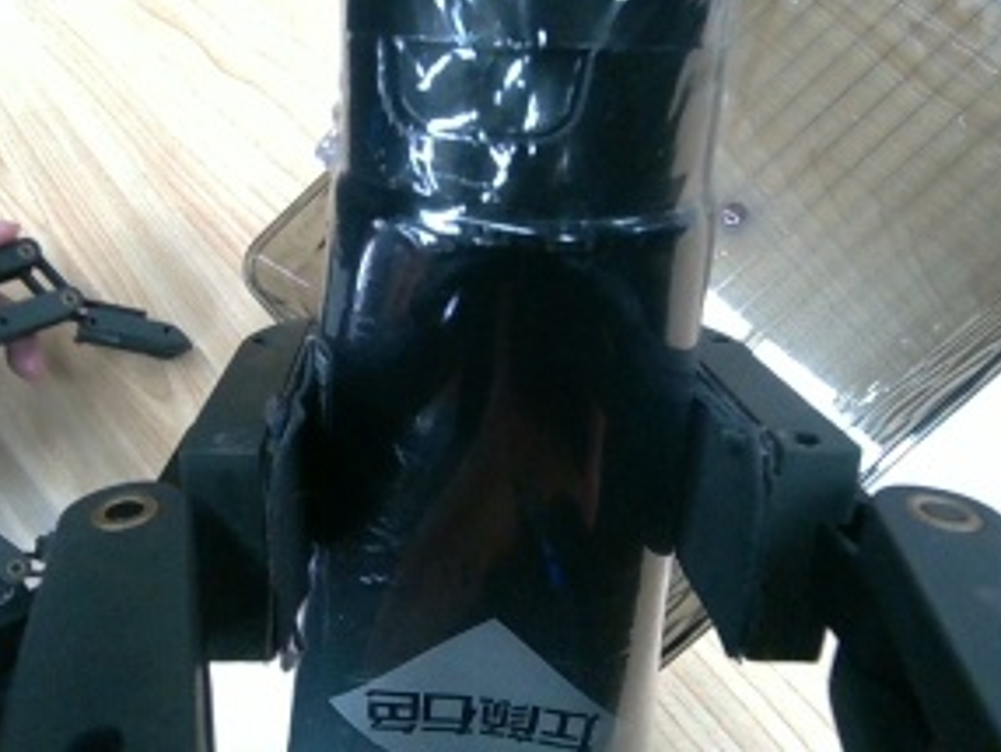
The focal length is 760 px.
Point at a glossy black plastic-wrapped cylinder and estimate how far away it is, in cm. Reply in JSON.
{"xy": [537, 61], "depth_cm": 6.4}
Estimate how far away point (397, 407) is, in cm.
7.5
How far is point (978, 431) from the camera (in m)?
0.232
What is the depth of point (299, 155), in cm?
31.6
